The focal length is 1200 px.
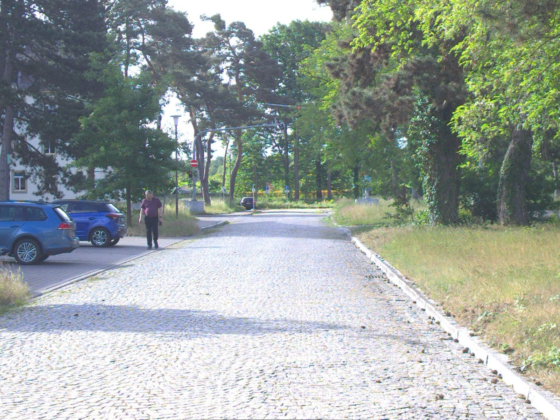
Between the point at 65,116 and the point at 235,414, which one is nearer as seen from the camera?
the point at 235,414

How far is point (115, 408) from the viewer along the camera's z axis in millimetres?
8554

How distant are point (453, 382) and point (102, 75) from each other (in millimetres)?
41719

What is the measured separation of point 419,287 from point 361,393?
9771mm

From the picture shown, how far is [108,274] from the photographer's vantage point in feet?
83.0

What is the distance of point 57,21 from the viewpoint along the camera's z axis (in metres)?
56.3

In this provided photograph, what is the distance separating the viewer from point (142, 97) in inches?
1929

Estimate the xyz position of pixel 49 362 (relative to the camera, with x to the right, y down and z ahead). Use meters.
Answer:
(-2.12, 1.39, 11.00)

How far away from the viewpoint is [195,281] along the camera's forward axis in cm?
2158

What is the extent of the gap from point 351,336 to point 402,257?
12.7 meters

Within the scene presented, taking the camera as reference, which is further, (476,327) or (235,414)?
(476,327)

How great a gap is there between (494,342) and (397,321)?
303 centimetres

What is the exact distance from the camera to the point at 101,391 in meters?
9.24

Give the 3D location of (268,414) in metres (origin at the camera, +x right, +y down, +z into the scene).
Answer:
(-0.08, 1.39, 8.24)

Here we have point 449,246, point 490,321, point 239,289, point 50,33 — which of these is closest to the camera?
point 490,321

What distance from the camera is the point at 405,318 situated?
15.4 meters

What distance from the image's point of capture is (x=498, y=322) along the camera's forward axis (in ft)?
42.9

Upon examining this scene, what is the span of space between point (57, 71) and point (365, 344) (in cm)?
4614

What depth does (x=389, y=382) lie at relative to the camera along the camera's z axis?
994 centimetres

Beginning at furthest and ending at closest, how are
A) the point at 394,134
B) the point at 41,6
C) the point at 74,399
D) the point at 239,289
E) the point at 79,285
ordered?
the point at 41,6 → the point at 394,134 → the point at 79,285 → the point at 239,289 → the point at 74,399

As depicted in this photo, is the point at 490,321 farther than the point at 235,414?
Yes

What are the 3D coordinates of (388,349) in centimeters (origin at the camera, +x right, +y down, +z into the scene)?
(108, 138, 1201)

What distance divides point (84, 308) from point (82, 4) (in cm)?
4194
